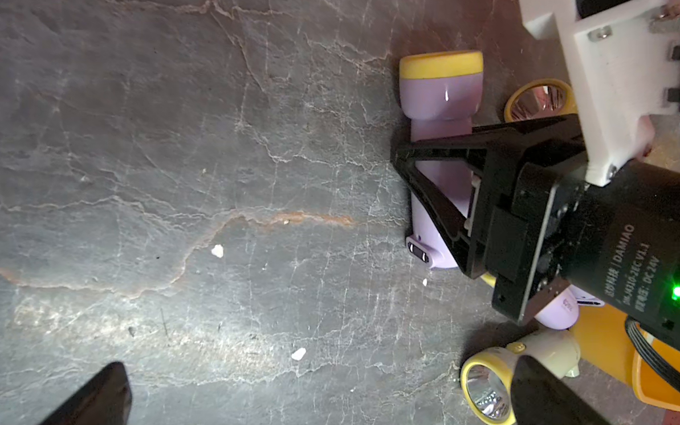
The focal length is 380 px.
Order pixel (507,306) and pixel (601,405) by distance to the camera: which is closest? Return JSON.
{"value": "pixel (507,306)"}
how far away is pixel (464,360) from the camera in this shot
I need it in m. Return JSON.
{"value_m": 0.33}
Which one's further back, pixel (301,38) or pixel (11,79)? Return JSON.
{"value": "pixel (301,38)"}
